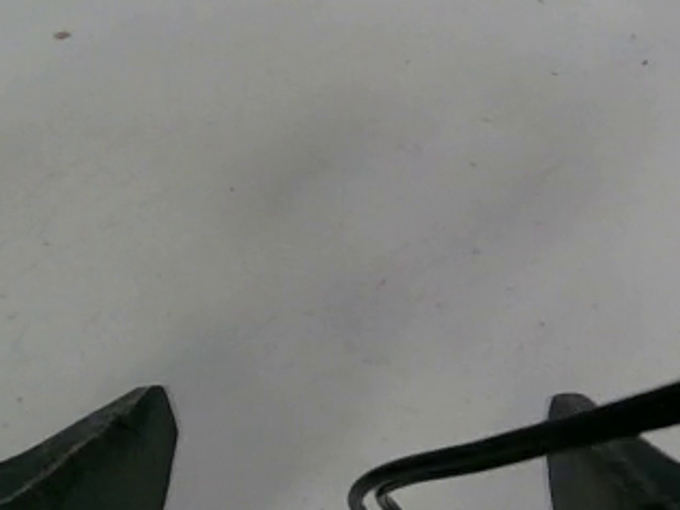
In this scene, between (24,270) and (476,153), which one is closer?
(24,270)

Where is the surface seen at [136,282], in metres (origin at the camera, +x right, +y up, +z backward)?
(-0.067, -0.010, -0.285)

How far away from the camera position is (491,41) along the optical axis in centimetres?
40.6

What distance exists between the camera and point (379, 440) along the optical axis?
0.833 ft

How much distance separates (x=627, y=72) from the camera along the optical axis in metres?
0.40

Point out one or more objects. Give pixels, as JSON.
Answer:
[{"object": "thin cord", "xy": [457, 457]}]

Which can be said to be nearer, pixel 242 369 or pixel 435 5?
pixel 242 369

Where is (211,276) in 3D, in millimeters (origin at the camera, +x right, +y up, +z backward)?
(-43, -8, -290)

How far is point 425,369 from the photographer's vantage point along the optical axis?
0.27 metres

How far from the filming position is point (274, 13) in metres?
0.40

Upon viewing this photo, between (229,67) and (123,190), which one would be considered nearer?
(123,190)

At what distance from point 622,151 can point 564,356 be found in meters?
0.12

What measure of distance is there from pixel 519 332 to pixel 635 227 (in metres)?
0.08

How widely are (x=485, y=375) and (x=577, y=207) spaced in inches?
3.79

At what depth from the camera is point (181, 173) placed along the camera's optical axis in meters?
0.32

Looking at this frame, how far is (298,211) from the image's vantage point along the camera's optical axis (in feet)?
1.03

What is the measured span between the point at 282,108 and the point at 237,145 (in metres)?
0.03

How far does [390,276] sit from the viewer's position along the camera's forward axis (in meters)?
0.30
